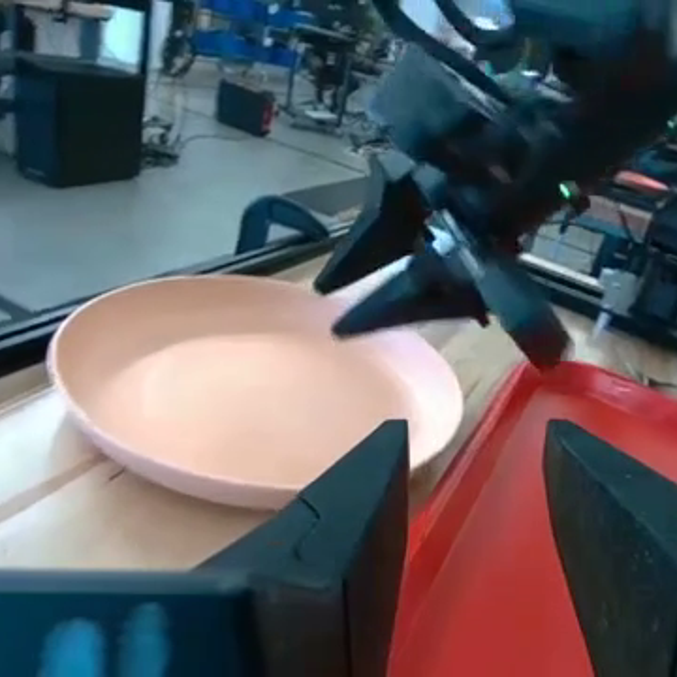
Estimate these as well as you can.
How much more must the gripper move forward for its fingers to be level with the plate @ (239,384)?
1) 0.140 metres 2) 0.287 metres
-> 2) 0.287 metres
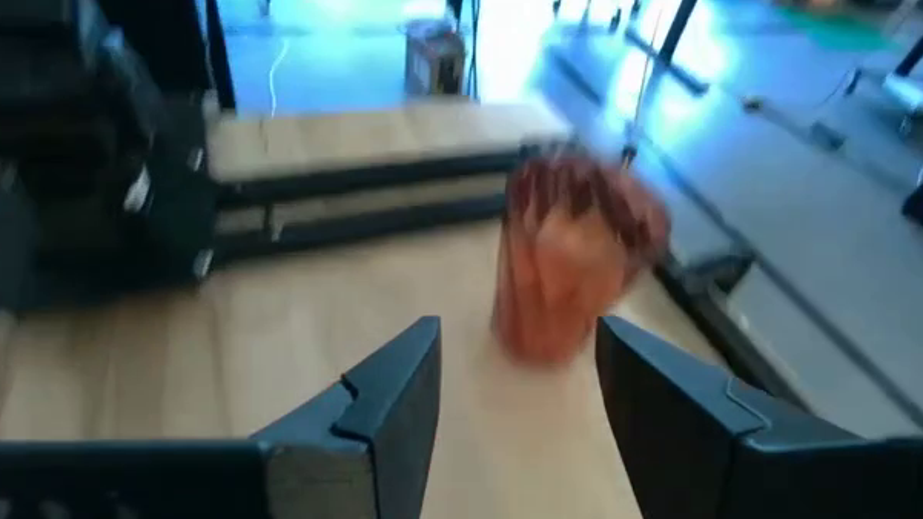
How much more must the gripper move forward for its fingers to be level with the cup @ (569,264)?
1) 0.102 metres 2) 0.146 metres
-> 2) 0.146 metres
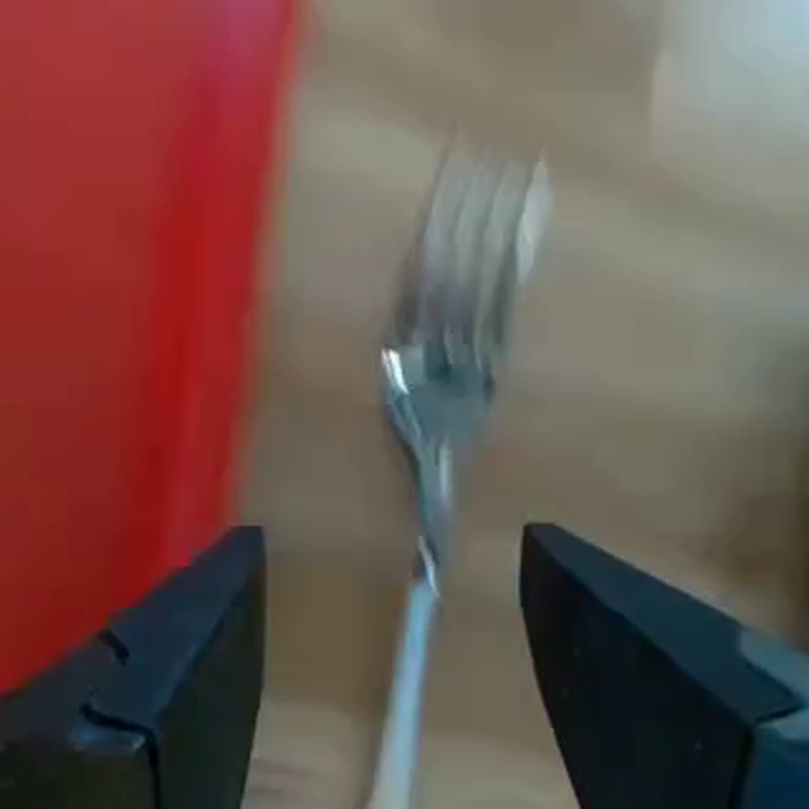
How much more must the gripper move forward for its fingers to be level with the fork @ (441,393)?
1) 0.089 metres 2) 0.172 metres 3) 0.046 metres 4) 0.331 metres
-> 1) 0.089 metres
